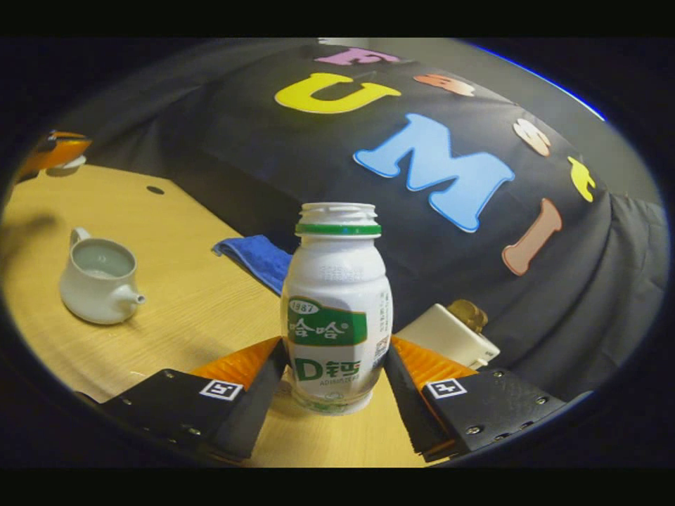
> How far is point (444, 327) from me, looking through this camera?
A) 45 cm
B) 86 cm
A
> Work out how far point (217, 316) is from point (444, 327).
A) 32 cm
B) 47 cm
B
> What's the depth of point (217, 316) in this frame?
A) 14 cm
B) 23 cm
B
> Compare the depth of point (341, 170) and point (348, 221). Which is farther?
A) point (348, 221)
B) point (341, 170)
B
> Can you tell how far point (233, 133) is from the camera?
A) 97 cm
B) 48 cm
B
